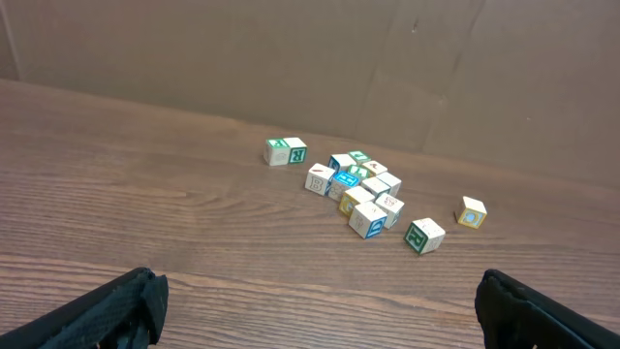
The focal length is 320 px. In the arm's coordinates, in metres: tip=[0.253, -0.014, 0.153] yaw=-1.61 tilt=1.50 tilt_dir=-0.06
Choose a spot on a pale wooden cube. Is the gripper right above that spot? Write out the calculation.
Pale wooden cube: pixel (320, 173)
Spot straight below the gripper: below the picture
Error right in the picture: about 0.042 m
Error up in the picture: about 0.304 m
Picture right, in the arm's axes = (cos(yaw), sin(yaw)) = (cos(-1.61), sin(-1.61)) = (-0.039, -0.999)
Picture up, in the arm's axes = (-sin(yaw), cos(yaw)) = (0.999, -0.039)
Move = error right * picture right + error up * picture up = 0.042 * (-0.039, -0.999) + 0.304 * (0.999, -0.039) = (0.302, -0.054) m
Goal = tip + move = (0.253, -0.014) + (0.302, -0.054) = (0.555, -0.068) m
Length of the move = sqrt(0.302^2 + (-0.054)^2) = 0.307 m
Lined up (within 0.02 m)? 0.307 >= 0.02, so no
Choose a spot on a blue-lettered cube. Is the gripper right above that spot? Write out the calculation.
Blue-lettered cube: pixel (343, 182)
Spot straight below the gripper: below the picture
Error right in the picture: about 0.074 m
Error up in the picture: about 0.289 m
Picture right, in the arm's axes = (cos(yaw), sin(yaw)) = (cos(-1.61), sin(-1.61)) = (-0.039, -0.999)
Picture up, in the arm's axes = (-sin(yaw), cos(yaw)) = (0.999, -0.039)
Move = error right * picture right + error up * picture up = 0.074 * (-0.039, -0.999) + 0.289 * (0.999, -0.039) = (0.286, -0.085) m
Goal = tip + move = (0.253, -0.014) + (0.286, -0.085) = (0.539, -0.099) m
Length of the move = sqrt(0.286^2 + (-0.085)^2) = 0.298 m
Lined up (within 0.02 m)? 0.298 >= 0.02, so no
